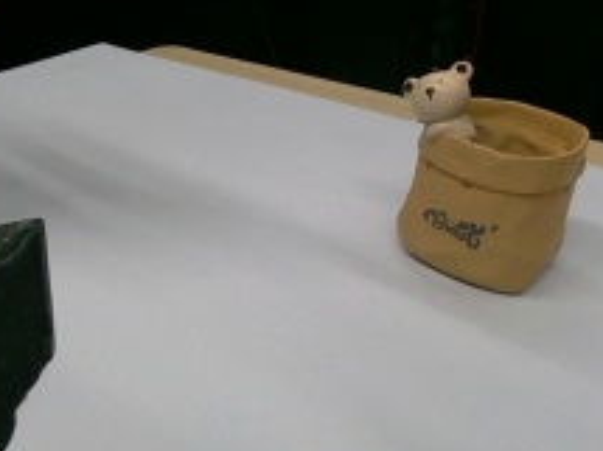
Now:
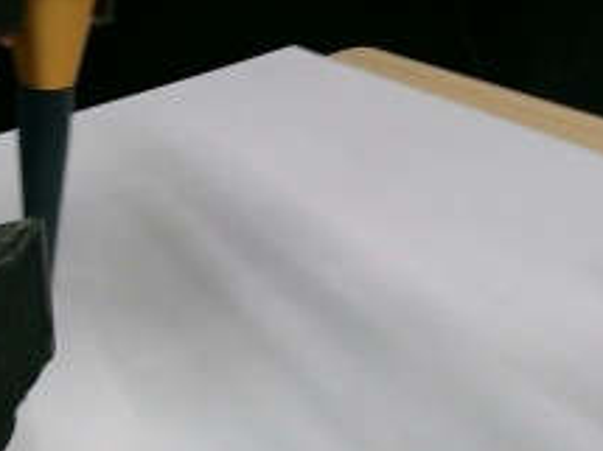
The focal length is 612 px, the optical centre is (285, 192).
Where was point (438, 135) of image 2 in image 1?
[236, 103]
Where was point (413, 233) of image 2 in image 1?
[215, 172]
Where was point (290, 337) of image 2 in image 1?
[112, 251]
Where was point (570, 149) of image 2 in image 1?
[341, 107]
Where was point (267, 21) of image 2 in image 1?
[78, 32]
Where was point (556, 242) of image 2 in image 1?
[328, 167]
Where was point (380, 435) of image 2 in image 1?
[190, 302]
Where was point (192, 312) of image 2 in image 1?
hidden
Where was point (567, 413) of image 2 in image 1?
[332, 268]
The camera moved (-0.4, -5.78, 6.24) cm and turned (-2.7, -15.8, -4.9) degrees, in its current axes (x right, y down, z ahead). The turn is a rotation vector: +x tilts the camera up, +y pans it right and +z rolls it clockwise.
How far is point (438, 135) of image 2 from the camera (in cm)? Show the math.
In image 1: (236, 103)
Lens distortion: small
Without the rotation = (236, 103) rotated by (2.7, 15.8, 4.9) degrees = (416, 75)
Disparity in y = 75 - 135 = -60 px
Pixels from centre = 75 - 192 = -117 px
Depth = (focal length * move down - pixels from centre * move ahead) / disparity = (612 * (-5.78) - (-117) * 6.24) / (-60) = (-3537.36 - (-730.08)) / (-60) = -2807.28 / (-60) = 46.8 cm
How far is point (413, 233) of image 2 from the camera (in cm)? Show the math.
In image 1: (215, 172)
Lens distortion: small
Without the rotation = (215, 172) rotated by (2.7, 15.8, 4.9) degrees = (388, 144)
Disparity in y = 144 - 233 = -89 px
Pixels from centre = 144 - 192 = -48 px
Depth = (focal length * move down - pixels from centre * move ahead) / disparity = (612 * (-5.78) - (-48) * 6.24) / (-89) = (-3537.36 - (-299.52)) / (-89) = -3237.84 / (-89) = 36.4 cm
